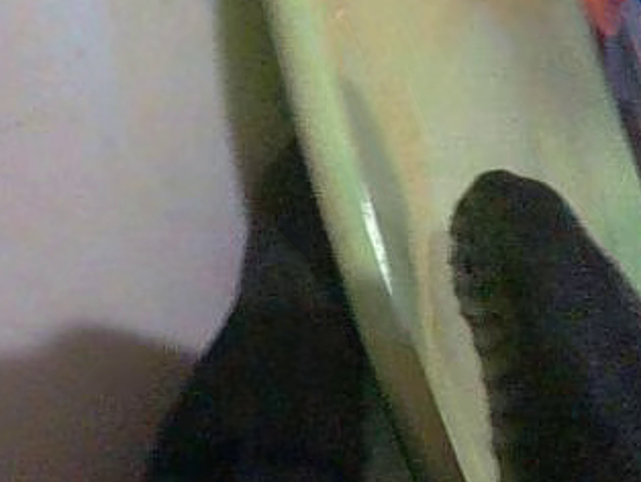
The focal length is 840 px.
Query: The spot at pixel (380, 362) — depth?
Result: The z-distance from the camera to the spot at pixel (380, 362) is 7.5 centimeters.
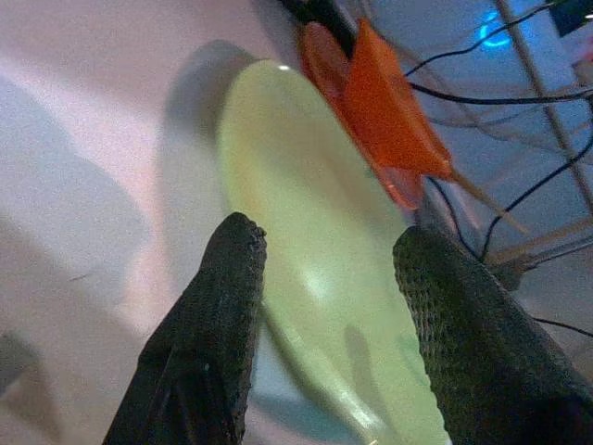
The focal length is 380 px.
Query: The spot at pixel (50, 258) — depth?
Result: The z-distance from the camera to the spot at pixel (50, 258) is 9.9 centimeters.
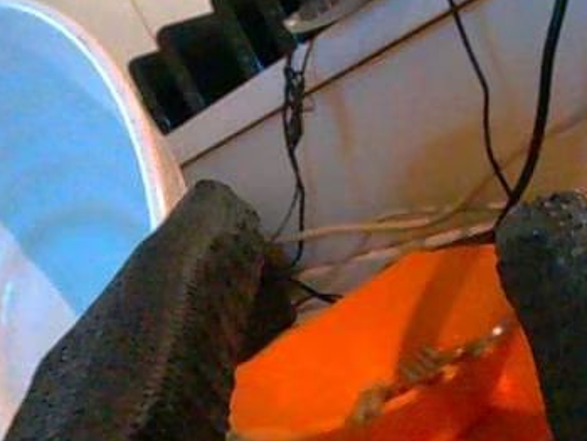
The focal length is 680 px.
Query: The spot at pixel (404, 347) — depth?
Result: The z-distance from the camera to the spot at pixel (404, 347) is 43.4 centimeters.
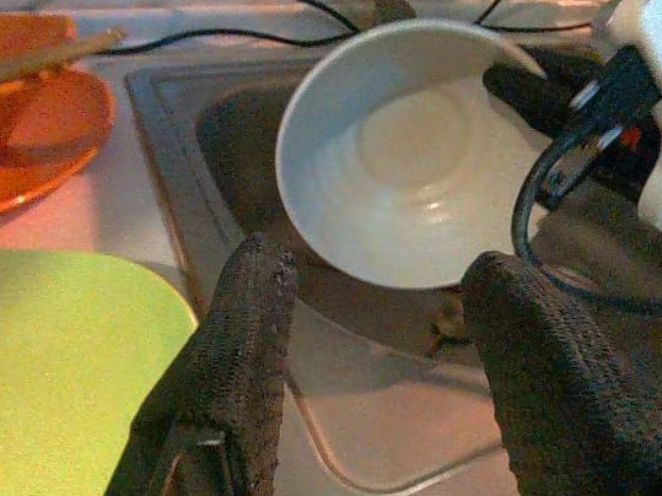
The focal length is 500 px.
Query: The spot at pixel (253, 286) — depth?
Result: The z-distance from the camera to the spot at pixel (253, 286) is 8.2 centimeters.
